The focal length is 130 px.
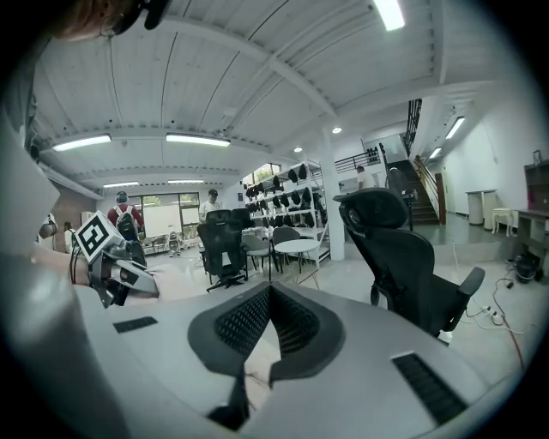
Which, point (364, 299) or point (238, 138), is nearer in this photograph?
point (364, 299)

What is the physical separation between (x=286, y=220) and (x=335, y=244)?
1069 mm

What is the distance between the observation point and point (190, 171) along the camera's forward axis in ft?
12.575

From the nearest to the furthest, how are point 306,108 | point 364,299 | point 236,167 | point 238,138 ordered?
point 364,299 → point 306,108 → point 238,138 → point 236,167

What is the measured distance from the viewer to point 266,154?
3502 millimetres

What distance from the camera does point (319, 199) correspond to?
7.294 ft

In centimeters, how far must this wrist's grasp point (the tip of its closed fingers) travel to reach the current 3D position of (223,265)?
155.4

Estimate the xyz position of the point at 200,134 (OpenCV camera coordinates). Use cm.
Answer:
(-153.8, -175.0, 222.2)

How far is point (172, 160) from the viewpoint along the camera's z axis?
119.97 inches

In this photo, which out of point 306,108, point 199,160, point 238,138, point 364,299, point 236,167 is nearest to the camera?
point 364,299

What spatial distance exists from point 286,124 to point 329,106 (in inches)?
39.83

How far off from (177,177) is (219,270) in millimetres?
4550

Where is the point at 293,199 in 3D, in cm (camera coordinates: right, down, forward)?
(35.9, -33.9, 233.1)

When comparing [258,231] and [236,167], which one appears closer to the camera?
[258,231]

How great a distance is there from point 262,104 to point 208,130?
1.260 metres

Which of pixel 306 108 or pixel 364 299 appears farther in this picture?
pixel 306 108

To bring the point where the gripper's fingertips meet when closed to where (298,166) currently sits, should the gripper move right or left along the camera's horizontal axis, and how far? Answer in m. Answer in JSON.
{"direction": "right", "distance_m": 0.450}

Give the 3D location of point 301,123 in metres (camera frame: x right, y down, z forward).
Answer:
(0.603, -2.086, 2.451)

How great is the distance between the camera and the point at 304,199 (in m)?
2.148

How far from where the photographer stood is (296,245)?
4.495ft

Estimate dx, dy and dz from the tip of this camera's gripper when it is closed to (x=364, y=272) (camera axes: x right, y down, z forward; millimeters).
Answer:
(1407, 785, 1571)

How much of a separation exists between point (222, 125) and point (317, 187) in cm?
225.9

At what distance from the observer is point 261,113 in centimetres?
205.2

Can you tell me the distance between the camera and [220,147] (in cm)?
304.8

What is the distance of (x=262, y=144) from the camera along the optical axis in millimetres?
3241

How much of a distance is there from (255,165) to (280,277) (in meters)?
3.570

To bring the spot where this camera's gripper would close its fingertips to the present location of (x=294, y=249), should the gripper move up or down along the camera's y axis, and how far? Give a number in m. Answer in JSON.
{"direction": "down", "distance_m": 0.253}
